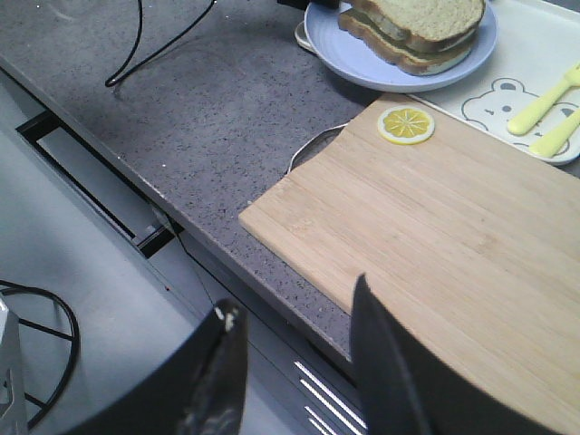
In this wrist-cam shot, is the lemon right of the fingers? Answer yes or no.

Yes

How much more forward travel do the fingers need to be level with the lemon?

0.371 metres

